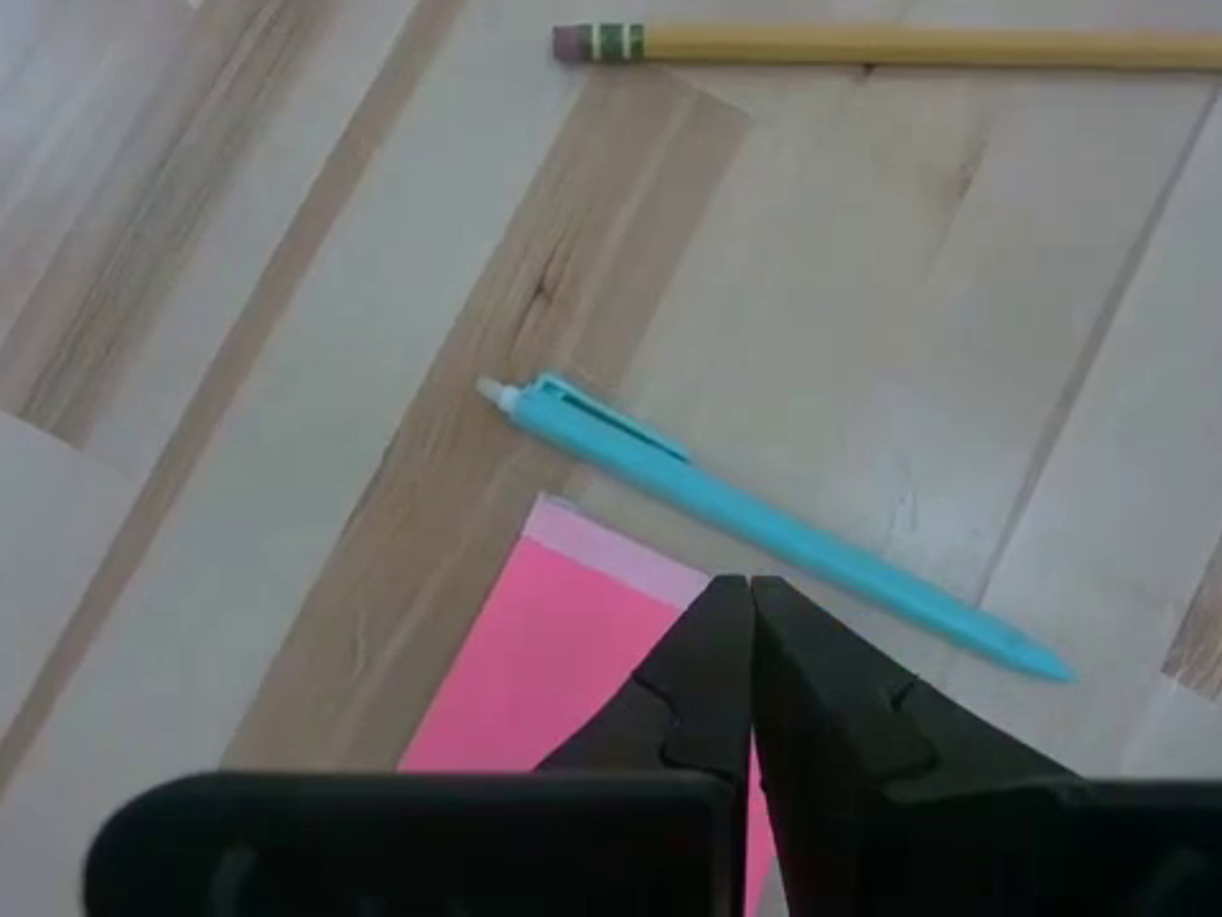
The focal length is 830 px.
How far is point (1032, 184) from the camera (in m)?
0.193
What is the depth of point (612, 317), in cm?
18.8
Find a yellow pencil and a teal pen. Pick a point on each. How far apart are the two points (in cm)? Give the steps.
Yellow pencil: at (602, 42), depth ≈ 18.8 cm
Teal pen: at (551, 408), depth ≈ 18.0 cm
Difference across the image ≈ 8.5 cm
Depth difference = 18.8 - 18.0 = 0.8 cm
Distance = √(difference across the image² + depth difference²) = √(8.5² + 0.8²) = 8.5 cm
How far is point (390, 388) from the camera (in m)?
0.186
